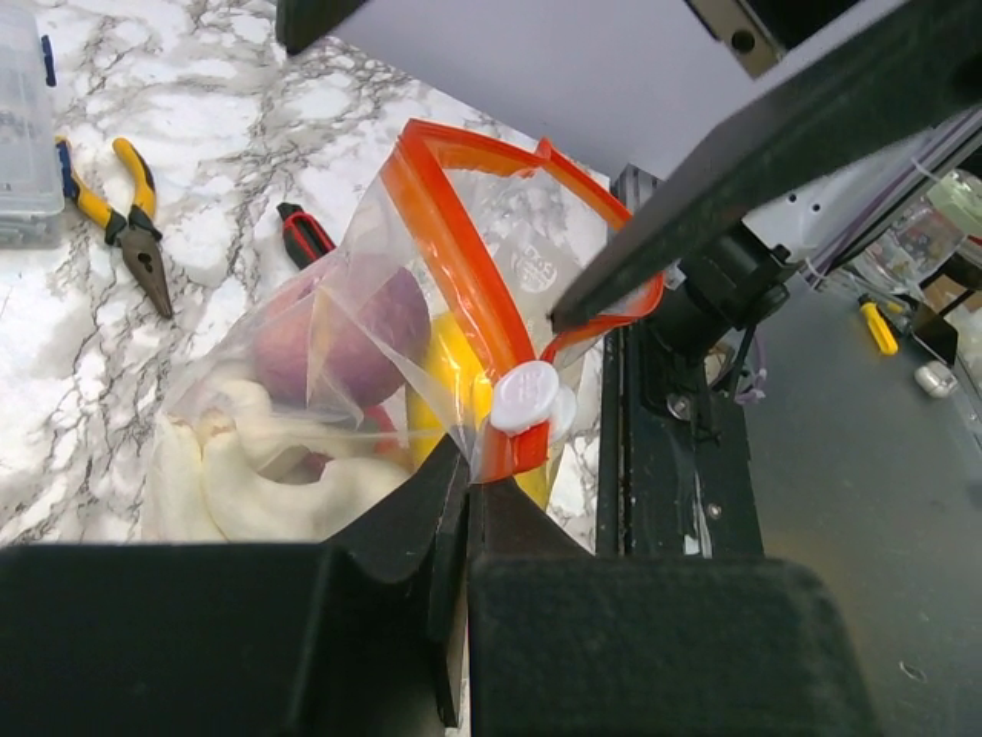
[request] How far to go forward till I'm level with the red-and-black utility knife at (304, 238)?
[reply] 28.3 centimetres
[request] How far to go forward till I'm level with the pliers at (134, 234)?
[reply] 24.1 centimetres
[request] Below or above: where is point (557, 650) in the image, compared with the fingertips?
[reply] Below
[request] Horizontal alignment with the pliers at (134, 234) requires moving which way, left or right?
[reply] Left
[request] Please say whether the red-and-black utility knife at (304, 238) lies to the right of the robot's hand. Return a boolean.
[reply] False
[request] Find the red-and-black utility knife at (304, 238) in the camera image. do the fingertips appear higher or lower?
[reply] Lower
